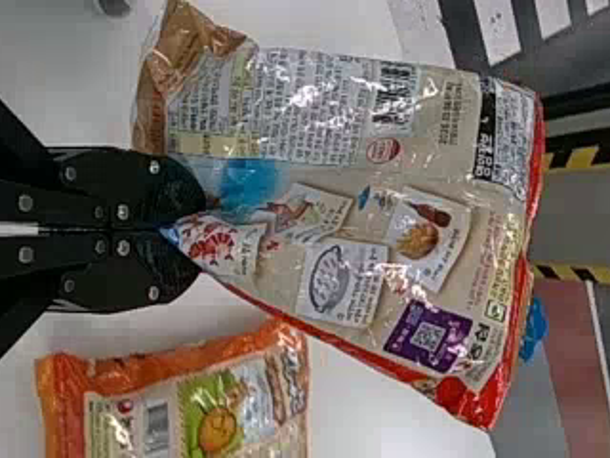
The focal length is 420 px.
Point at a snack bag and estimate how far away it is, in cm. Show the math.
Position in the image: (208, 399)
Edges: (39, 389), (307, 389)
Size in pixels = 307 - 39 = 268 px
Actual size ≈ 21.7 cm
Depth = focal length * actual size / size in pixels = 420 * 21.7 / 268 = 34.0 cm
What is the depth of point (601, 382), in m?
3.31
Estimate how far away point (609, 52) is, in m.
3.41
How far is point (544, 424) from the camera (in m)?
2.54
